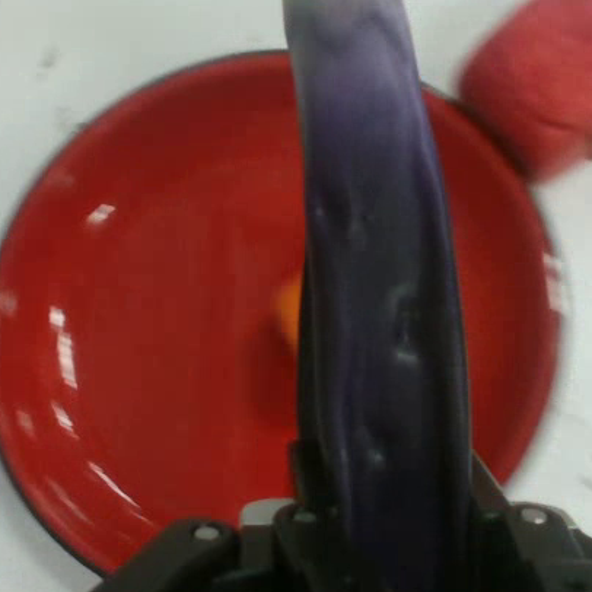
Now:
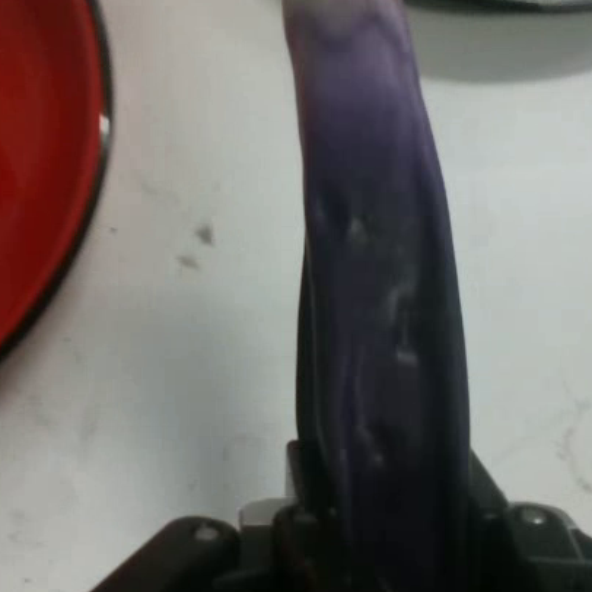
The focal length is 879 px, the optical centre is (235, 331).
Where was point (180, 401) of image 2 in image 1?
out of view
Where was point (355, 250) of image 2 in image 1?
moved
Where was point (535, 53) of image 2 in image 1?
out of view
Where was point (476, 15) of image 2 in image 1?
out of view
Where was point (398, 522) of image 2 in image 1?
moved
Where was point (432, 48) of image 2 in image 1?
out of view
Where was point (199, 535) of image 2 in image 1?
on the gripper
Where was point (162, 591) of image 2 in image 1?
on the gripper
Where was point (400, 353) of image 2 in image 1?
moved
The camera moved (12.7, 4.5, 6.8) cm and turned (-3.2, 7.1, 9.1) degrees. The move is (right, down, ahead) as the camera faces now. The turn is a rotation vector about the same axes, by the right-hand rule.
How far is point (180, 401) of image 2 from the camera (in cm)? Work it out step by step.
Same point in image 1: out of view, so can't triangulate
Estimated depth ≈ 30.7 cm
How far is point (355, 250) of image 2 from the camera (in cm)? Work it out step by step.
Same point in image 1: it moved, so can't triangulate
Estimated depth ≈ 14.9 cm
